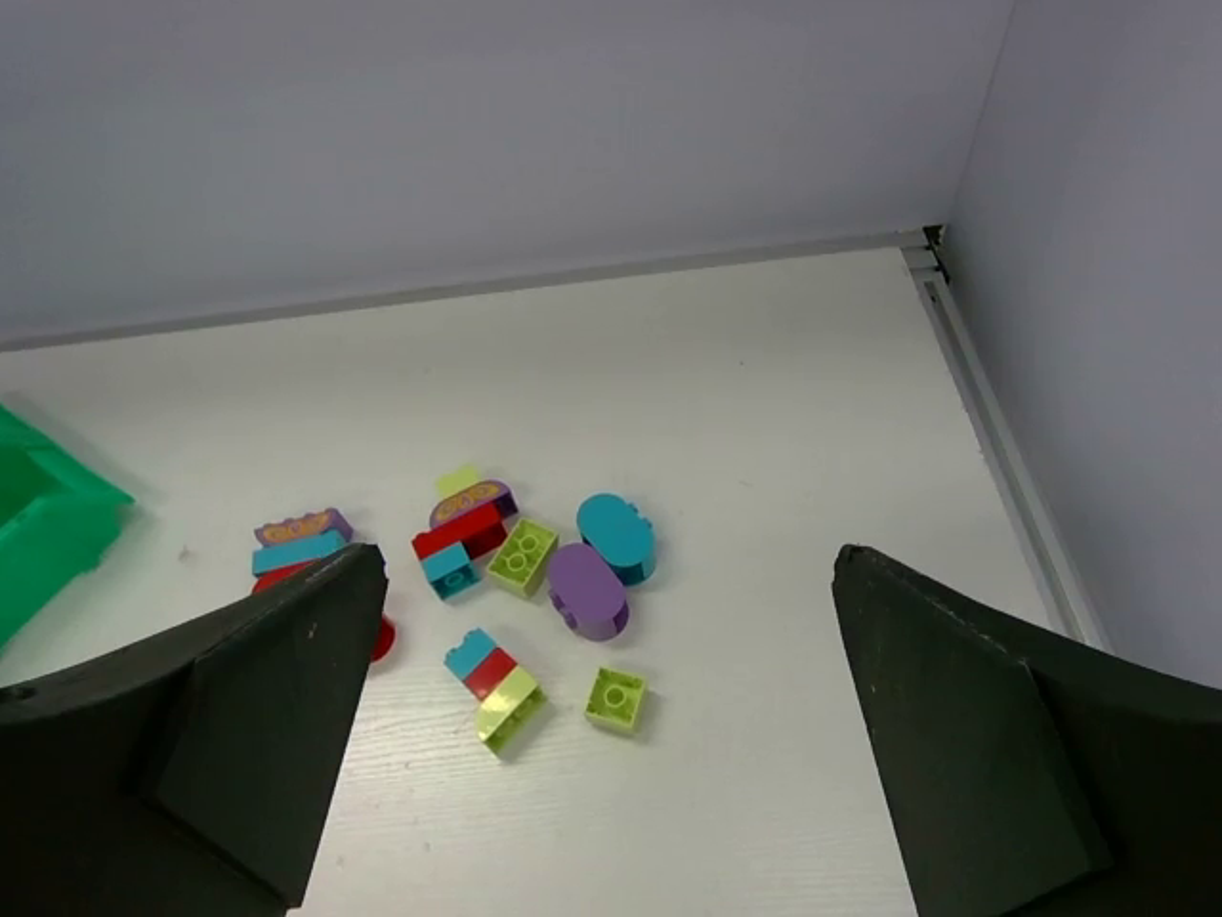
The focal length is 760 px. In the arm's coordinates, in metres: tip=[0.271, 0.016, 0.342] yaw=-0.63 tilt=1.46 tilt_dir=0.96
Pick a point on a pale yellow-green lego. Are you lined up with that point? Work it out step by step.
Pale yellow-green lego: pixel (510, 705)
Where the gripper would land if it went straight down: (678, 833)
Gap right in the image ≈ -0.097 m
Gap up in the image ≈ 0.067 m
Image right, in the arm's axes = (cos(yaw), sin(yaw)) = (cos(-0.63), sin(-0.63)) = (0.808, -0.589)
Image up, in the arm's axes = (-sin(yaw), cos(yaw)) = (0.589, 0.808)
Move = gap right · image right + gap up · image up = -0.097 · (0.808, -0.589) + 0.067 · (0.589, 0.808) = (-0.039, 0.111) m
Goal = tip + move = (0.271, 0.016) + (-0.039, 0.111) = (0.232, 0.127) m
Length of the move = √((-0.039)² + 0.111²) = 0.118 m
Lined up (within 0.02 m)? 0.118 ≥ 0.02, so no
